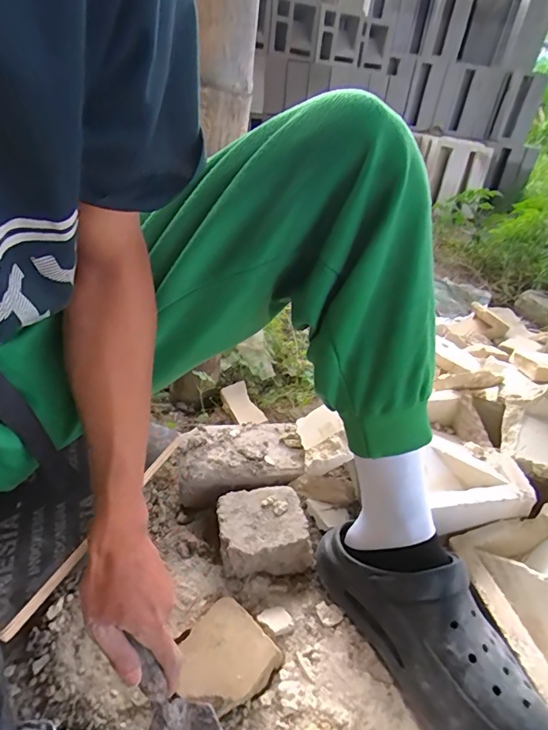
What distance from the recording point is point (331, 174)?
34.7 centimetres

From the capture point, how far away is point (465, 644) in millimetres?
407

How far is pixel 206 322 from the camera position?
1.441 ft

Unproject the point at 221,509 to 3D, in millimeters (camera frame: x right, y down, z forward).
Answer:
(-66, 183, 563)

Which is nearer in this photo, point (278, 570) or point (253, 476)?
point (278, 570)

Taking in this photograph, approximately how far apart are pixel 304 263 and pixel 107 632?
0.36 m

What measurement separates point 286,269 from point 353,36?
5.953 ft

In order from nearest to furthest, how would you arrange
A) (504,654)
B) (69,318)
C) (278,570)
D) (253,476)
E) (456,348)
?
(69,318)
(504,654)
(278,570)
(253,476)
(456,348)

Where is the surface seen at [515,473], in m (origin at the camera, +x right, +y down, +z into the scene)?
(0.311, 0.141, 0.573)

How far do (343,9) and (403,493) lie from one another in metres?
1.93

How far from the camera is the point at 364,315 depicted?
15.63 inches

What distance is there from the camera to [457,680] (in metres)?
0.40

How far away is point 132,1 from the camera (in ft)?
0.62

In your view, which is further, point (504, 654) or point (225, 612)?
point (225, 612)

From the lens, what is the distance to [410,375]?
0.41m

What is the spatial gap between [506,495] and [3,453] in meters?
0.55

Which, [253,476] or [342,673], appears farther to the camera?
[253,476]

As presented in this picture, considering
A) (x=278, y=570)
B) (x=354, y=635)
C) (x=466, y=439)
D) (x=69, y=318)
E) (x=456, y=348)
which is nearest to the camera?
(x=69, y=318)

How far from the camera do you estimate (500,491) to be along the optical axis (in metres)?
0.55

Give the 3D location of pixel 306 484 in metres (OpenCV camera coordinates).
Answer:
(0.046, 0.168, 0.621)

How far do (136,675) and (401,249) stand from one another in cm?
43.2

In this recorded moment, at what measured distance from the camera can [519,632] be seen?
17.83 inches

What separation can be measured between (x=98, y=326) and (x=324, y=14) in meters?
1.91
